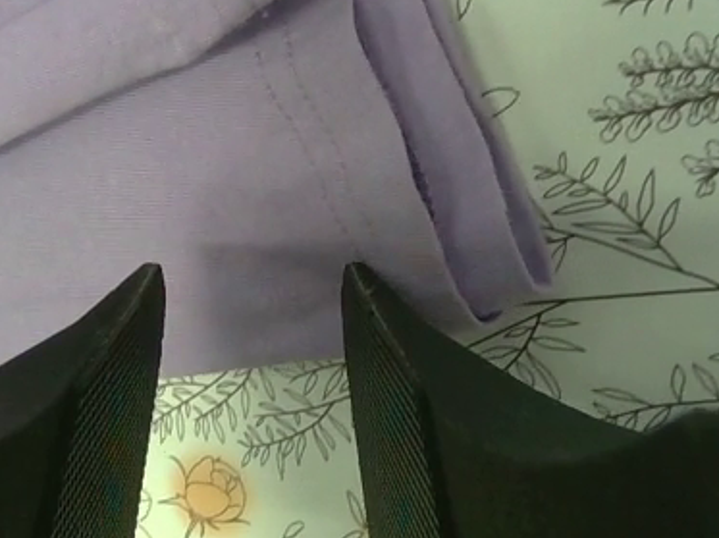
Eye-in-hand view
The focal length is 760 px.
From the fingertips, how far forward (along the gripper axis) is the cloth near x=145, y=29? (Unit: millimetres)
40

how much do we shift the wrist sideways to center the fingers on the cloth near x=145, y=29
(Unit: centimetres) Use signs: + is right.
-2.1

